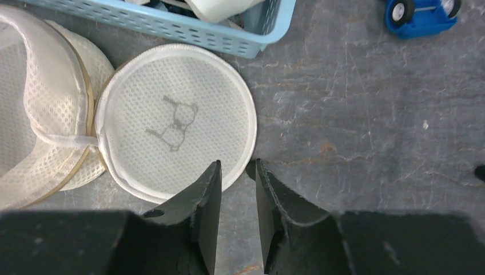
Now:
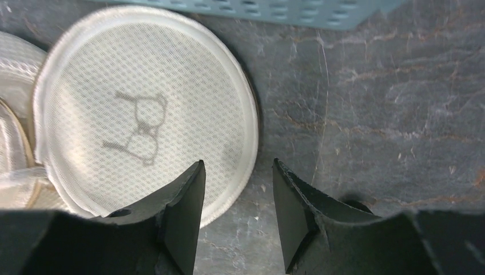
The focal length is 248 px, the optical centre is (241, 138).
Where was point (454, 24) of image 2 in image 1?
[305, 63]
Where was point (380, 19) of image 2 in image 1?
[269, 55]
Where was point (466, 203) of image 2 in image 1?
[317, 163]
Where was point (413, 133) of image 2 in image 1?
[288, 121]
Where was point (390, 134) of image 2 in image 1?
[276, 121]
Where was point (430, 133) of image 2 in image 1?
[297, 121]
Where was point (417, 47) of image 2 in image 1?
[289, 72]
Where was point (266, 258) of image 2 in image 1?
hidden
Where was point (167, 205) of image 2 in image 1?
on the gripper
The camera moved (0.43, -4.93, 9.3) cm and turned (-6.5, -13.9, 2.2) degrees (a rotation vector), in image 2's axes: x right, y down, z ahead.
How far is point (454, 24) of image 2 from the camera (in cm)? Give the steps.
Same point in image 1: (305, 63)
Lens distortion: small
With the camera's turn undone = (305, 63) rotated by (6.5, 13.9, -2.2) degrees = (376, 17)
Shift in x = 376 - 454 = -78 px
Pixels from centre = 376 - 241 = 135 px
Depth = (focal length * move right - pixels from centre * move ahead) / shift = (248 * 0.43 - 135 * 9.3) / (-78) = (106.64 - 1255.5) / (-78) = -1148.86 / (-78) = 14.7 cm
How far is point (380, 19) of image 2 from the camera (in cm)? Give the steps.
Same point in image 1: (269, 55)
Lens distortion: small
With the camera's turn undone = (269, 55) rotated by (6.5, 13.9, -2.2) degrees = (332, 14)
Shift in x = 332 - 380 = -48 px
Pixels from centre = 332 - 241 = 91 px
Depth = (focal length * move right - pixels from centre * move ahead) / shift = (248 * 0.43 - 91 * 9.3) / (-48) = (106.64 - 846.3) / (-48) = -739.66 / (-48) = 15.4 cm
